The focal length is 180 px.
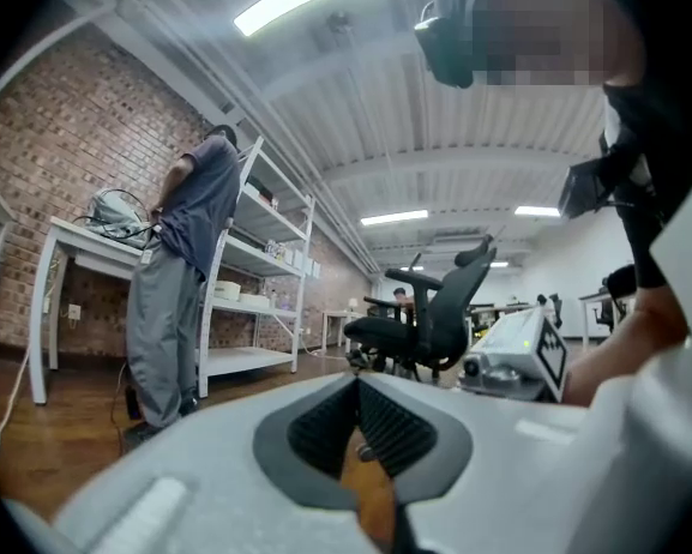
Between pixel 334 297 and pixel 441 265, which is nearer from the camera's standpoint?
pixel 334 297

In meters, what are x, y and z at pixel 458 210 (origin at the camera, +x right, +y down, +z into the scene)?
(2.352, -1.412, 3.340)

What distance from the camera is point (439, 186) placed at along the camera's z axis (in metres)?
2.822

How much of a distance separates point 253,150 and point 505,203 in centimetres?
420.5

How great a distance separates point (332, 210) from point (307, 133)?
1.312 metres

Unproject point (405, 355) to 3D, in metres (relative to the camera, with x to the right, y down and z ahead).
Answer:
(0.239, 0.311, 0.663)

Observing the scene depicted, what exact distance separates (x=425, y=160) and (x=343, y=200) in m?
1.671

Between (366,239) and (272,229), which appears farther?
(366,239)

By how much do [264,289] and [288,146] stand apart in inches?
74.09

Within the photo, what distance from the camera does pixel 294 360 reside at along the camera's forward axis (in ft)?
5.166

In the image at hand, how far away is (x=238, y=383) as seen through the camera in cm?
106.4

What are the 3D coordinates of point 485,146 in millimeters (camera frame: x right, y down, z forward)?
(1935, -1842, 1857)

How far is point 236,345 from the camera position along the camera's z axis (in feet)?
5.104

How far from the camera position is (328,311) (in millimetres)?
3407

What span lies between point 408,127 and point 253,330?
3.098 m

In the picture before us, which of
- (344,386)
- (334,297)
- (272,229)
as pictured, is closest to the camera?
(344,386)

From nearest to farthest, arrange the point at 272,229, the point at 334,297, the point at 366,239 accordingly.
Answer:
1. the point at 272,229
2. the point at 334,297
3. the point at 366,239

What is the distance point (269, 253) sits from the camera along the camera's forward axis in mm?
1497

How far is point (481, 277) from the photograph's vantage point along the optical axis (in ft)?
2.412

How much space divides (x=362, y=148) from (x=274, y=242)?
198.5 centimetres

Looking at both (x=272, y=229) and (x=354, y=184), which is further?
(x=354, y=184)

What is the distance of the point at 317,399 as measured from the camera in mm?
77

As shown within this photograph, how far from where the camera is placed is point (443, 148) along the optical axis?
6.868 feet
